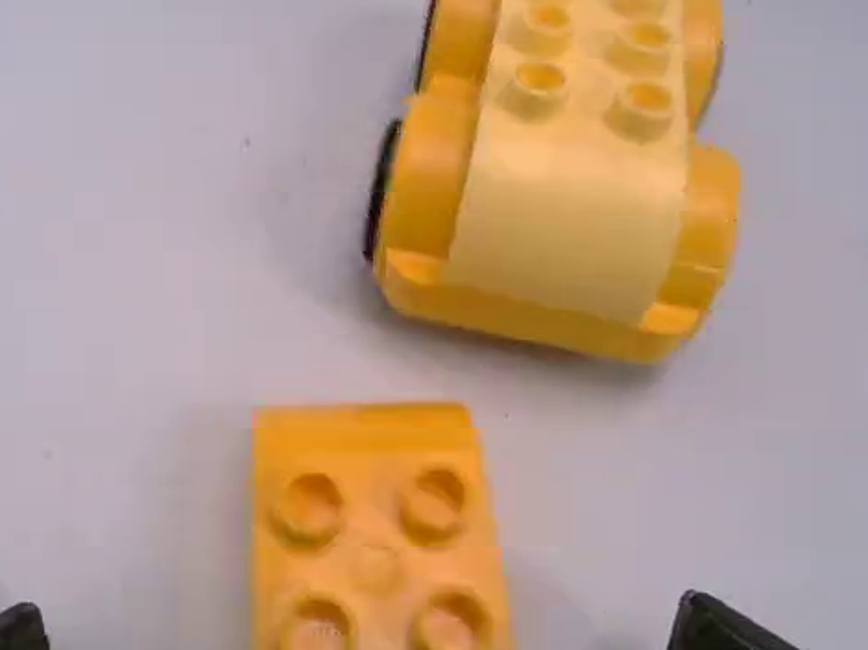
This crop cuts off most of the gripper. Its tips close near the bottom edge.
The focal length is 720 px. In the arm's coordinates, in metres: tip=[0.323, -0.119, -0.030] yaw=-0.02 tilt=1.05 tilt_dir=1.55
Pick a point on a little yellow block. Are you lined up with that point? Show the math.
Little yellow block: pixel (386, 612)
Where the gripper would land, going straight down: (359, 637)
Gap right in the picture ≈ 0.003 m
Gap up in the picture ≈ 0.000 m
Picture right, in the arm's axes = (cos(yaw), sin(yaw)) = (cos(-0.02), sin(-0.02)) = (1.000, -0.020)
Picture up, in the arm's axes = (-sin(yaw), cos(yaw)) = (0.020, 1.000)
Move = gap right · picture right + gap up · picture up = 0.003 · (1.000, -0.020) + 0.000 · (0.020, 1.000) = (0.003, 0.000) m
New position = tip + move = (0.323, -0.119) + (0.003, 0.000) = (0.326, -0.119) m
Length of the move = √(0.003² + 0.000²) = 0.003 m
Lined up (within 0.02 m)? 0.003 < 0.02, so yes
